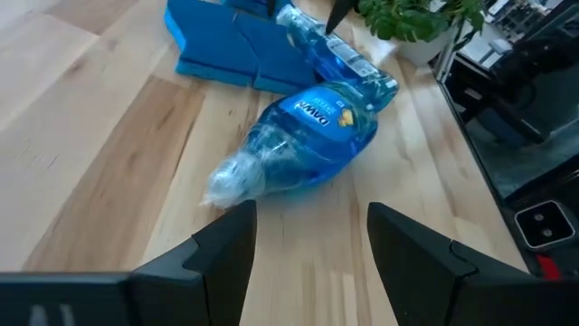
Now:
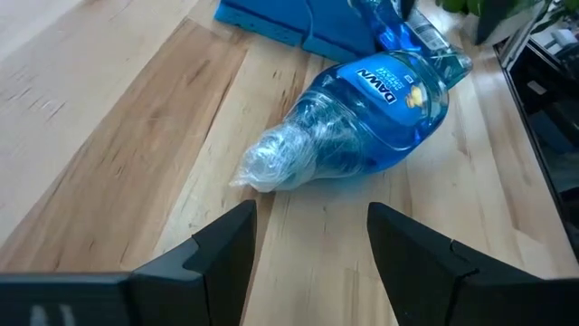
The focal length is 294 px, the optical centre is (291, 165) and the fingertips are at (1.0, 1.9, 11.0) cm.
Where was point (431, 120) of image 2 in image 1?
[364, 135]
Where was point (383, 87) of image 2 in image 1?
[317, 113]
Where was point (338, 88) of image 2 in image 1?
[280, 118]
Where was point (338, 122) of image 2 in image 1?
[281, 145]
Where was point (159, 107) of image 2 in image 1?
[135, 150]
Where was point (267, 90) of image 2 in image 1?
[224, 125]
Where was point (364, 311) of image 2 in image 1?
[321, 297]
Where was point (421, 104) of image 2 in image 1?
[351, 123]
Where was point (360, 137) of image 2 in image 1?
[300, 155]
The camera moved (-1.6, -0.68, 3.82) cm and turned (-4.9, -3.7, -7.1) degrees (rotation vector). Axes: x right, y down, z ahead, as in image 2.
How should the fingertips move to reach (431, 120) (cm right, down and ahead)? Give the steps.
In image 1: (364, 135)
Lens distortion: small
Without the rotation = (364, 135) rotated by (4.9, 3.7, 7.1) degrees = (390, 119)
Shift in x = 390 - 431 = -41 px
Pixels from centre = 390 - 291 = 99 px
Depth = (focal length · move right - pixels from centre · move ahead) / shift = (294 · (-1.6) - 99 · 3.82) / (-41) = (-470.4 - 378.18) / (-41) = -848.58 / (-41) = 20.7 cm
Right of the camera = (x - centre x) · depth / focal length = (431 - 291) · 20.7 / 294 = 9.9 cm
Down from the camera = (y - centre y) · depth / focal length = (120 - 165) · 20.7 / 294 = -3.2 cm
From the fingertips = (right, down, depth) - fingertips = (9.9, -3.2, 20.7) - (1.0, 1.9, 11.0) = (8.9, -5.1, 9.7) cm
Is that point where the fingertips would close? no
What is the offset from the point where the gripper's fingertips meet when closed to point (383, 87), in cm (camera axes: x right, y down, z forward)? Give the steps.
In image 1: (317, 113)
Lens distortion: small
Without the rotation = (317, 113) rotated by (4.9, 3.7, 7.1) degrees = (345, 91)
Shift in x = 345 - 383 = -38 px
Pixels from centre = 345 - 291 = 54 px
Depth = (focal length · move right - pixels from centre · move ahead) / shift = (294 · (-1.6) - 54 · 3.82) / (-38) = (-470.4 - 206.28) / (-38) = -676.68 / (-38) = 17.8 cm
Right of the camera = (x - centre x) · depth / focal length = (383 - 291) · 17.8 / 294 = 5.6 cm
Down from the camera = (y - centre y) · depth / focal length = (87 - 165) · 17.8 / 294 = -4.7 cm
From the fingertips = (right, down, depth) - fingertips = (5.6, -4.7, 17.8) - (1.0, 1.9, 11.0) = (4.6, -6.6, 6.8) cm
Is that point where the fingertips would close? no
